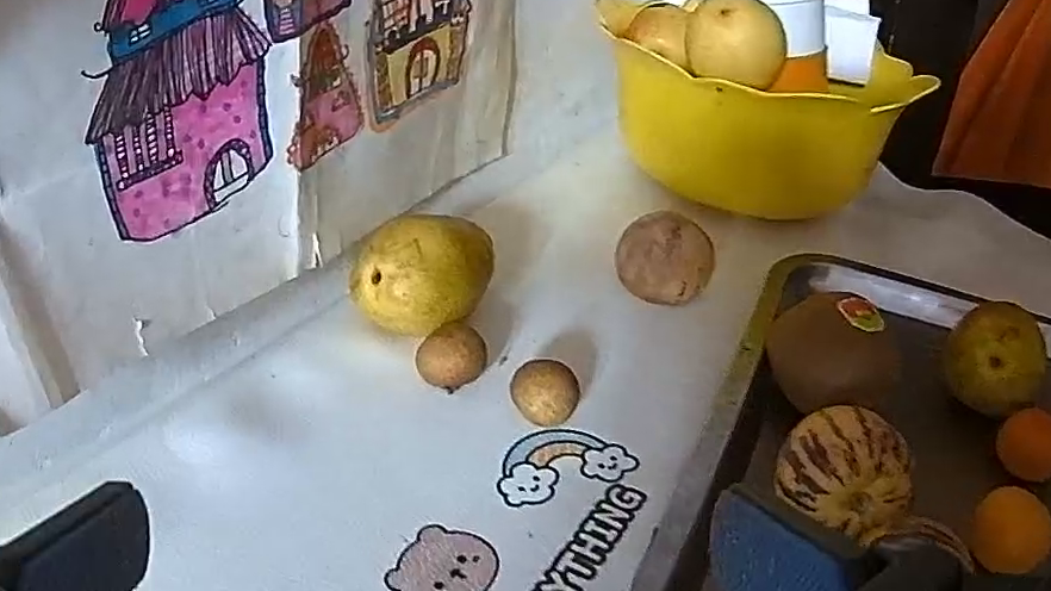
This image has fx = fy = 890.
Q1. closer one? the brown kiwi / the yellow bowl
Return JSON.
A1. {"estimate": "brown kiwi"}

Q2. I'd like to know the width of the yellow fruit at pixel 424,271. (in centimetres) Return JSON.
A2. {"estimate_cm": 5.9}

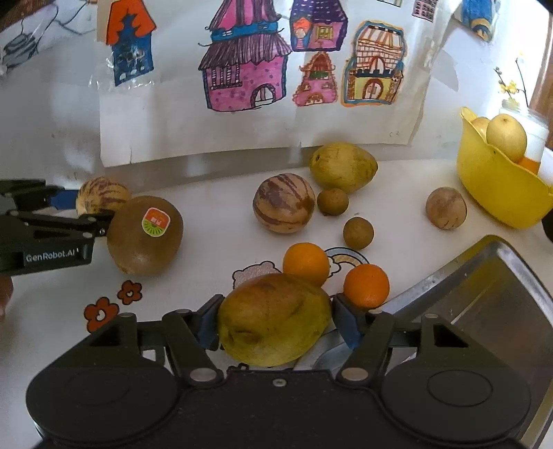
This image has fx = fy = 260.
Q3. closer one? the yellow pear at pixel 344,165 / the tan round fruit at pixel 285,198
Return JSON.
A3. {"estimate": "tan round fruit"}

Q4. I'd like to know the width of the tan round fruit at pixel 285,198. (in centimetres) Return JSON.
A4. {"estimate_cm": 4.7}

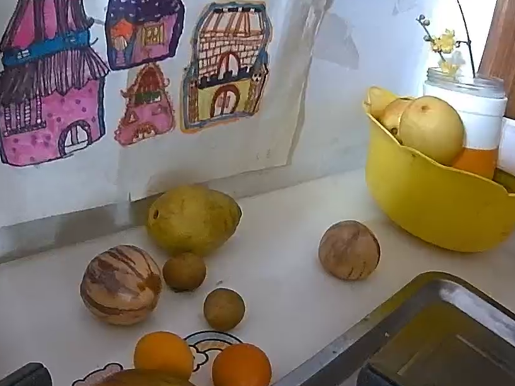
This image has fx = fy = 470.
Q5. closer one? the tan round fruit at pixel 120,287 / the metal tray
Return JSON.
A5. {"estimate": "tan round fruit"}

